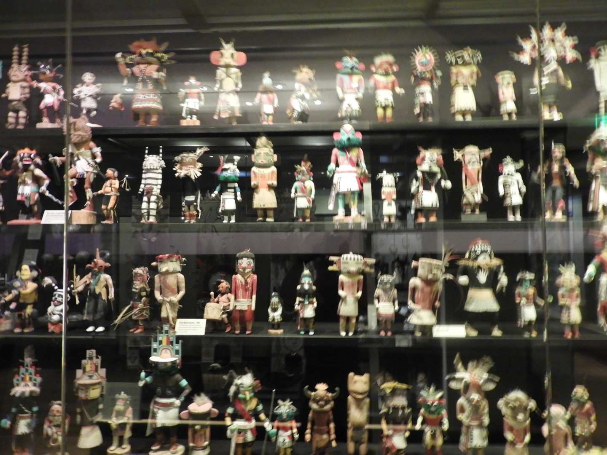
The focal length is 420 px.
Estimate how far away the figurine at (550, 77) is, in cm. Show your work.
Endpoints: (546, 22), (546, 120)
Real size ≈ 37.4 cm
Size in the image = 120 - 22 = 98 px
Depth = focal length * real size / size in the image = 420 * 37.4 / 98 = 160.3 cm
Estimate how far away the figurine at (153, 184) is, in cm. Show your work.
Endpoints: (160, 146), (153, 223)
Real size ≈ 29.2 cm
Size in the image = sqrt((160 - 153)^2 + (223 - 146)^2) = 77 px
Depth = focal length * real size / size in the image = 420 * 29.2 / 77 = 159.3 cm
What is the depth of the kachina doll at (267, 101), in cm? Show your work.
Endpoints: (266, 71), (271, 124)
Real size ≈ 20.8 cm
Size in the image = sqrt((271 - 266)^2 + (124 - 71)^2) = 53 px
Depth = focal length * real size / size in the image = 420 * 20.8 / 53 = 164.8 cm
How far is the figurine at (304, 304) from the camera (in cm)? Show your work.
Endpoints: (304, 265), (300, 334)
Real size ≈ 25.6 cm
Size in the image = sqrt((304 - 300)^2 + (334 - 265)^2) = 69 px
Depth = focal length * real size / size in the image = 420 * 25.6 / 69 = 155.8 cm
